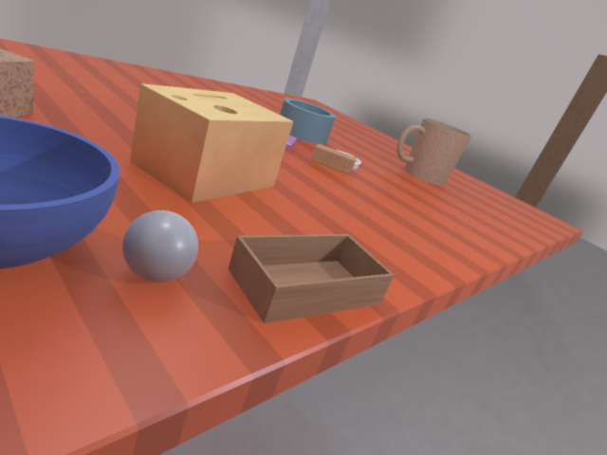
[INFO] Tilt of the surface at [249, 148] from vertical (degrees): 0
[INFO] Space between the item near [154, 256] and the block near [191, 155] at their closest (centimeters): 9.4
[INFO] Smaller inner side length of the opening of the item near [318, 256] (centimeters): 5.2
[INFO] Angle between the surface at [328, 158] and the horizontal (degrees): 90
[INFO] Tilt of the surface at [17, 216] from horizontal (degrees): 89
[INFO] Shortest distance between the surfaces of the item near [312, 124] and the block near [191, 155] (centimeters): 22.9
